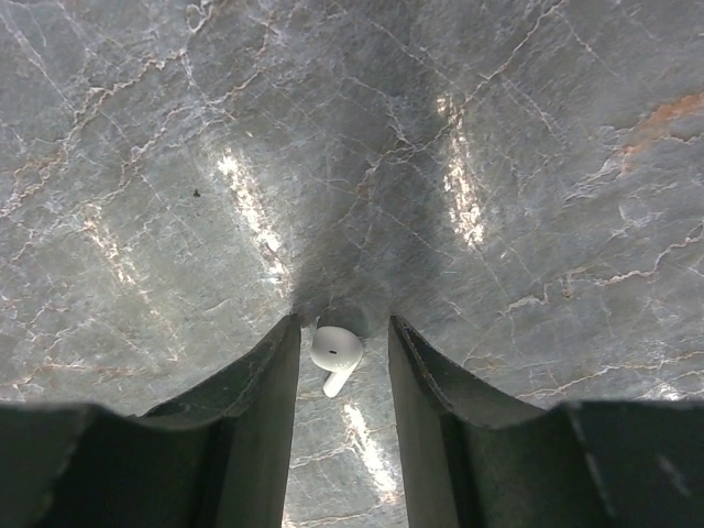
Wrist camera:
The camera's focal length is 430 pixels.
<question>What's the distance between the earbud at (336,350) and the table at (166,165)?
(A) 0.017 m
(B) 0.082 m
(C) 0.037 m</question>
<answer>B</answer>
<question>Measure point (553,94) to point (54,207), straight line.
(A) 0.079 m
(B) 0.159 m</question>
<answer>B</answer>
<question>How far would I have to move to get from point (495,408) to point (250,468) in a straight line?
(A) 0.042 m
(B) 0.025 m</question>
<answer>A</answer>
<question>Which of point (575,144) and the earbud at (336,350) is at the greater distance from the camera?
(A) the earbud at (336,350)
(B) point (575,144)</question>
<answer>A</answer>
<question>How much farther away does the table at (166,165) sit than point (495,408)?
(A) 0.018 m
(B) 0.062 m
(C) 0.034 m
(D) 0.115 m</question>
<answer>B</answer>
